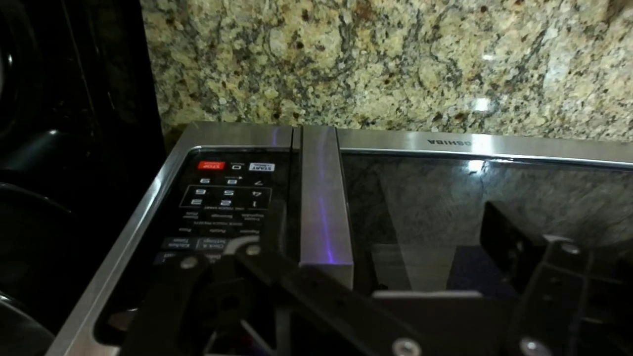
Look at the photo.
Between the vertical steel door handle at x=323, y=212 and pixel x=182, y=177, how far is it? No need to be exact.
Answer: 14 centimetres
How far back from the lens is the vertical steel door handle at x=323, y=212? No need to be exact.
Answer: 19 centimetres
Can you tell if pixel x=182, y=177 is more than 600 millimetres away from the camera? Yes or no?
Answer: no
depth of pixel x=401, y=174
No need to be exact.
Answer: 30 centimetres
